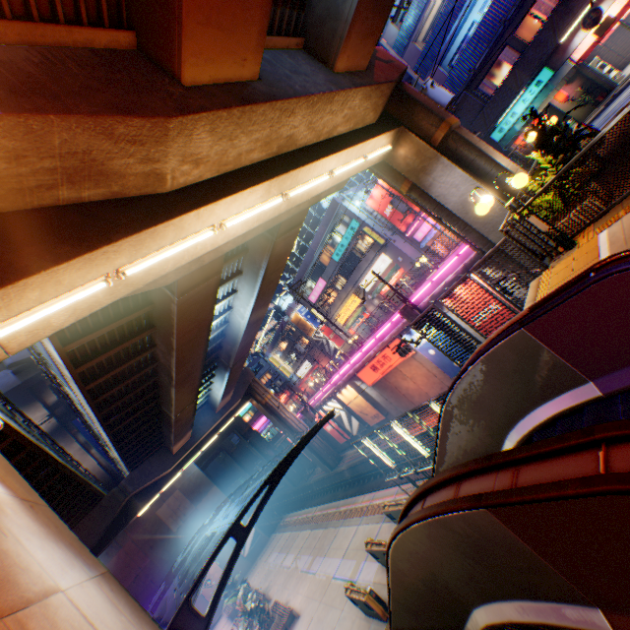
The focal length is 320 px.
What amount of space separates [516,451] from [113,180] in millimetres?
6656

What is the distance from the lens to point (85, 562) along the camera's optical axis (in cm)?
454

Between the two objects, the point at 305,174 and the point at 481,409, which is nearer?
the point at 481,409

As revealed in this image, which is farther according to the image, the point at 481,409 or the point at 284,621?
the point at 284,621

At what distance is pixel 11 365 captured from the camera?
97.8 ft

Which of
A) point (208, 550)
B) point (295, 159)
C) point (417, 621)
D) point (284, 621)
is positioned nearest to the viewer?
point (417, 621)

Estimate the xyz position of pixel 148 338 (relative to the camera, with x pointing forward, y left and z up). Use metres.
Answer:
(14.77, 7.83, -1.08)

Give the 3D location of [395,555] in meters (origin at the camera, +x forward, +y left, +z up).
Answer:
(3.23, -0.82, -2.47)

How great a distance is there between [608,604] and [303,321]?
4873 centimetres

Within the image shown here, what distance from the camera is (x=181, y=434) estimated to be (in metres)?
27.3

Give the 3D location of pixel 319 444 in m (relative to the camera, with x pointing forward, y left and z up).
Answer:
(35.94, -0.51, -14.77)

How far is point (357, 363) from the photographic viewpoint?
27.8 m

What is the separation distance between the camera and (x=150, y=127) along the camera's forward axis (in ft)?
16.7

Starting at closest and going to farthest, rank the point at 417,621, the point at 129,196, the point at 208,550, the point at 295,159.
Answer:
the point at 417,621
the point at 129,196
the point at 295,159
the point at 208,550

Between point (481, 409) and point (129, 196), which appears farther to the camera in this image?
point (129, 196)

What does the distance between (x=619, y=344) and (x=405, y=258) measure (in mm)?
29975

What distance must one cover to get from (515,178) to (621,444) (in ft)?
20.6

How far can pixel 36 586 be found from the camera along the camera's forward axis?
2723 mm

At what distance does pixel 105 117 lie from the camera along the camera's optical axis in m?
4.63

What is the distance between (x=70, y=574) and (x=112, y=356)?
38.2ft

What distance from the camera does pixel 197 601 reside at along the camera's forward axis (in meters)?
32.6

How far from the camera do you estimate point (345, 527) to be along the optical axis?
22109 mm

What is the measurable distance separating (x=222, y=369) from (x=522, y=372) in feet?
83.2
